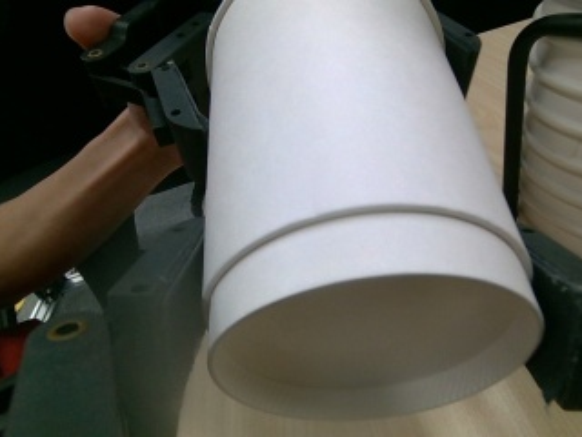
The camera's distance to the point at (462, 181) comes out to 6.1 cm.
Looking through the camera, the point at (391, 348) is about 7.4 cm away.
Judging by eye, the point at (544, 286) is 7.0 cm from the camera.
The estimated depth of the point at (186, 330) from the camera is 7.3 cm.
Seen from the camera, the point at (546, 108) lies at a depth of 13.7 cm.
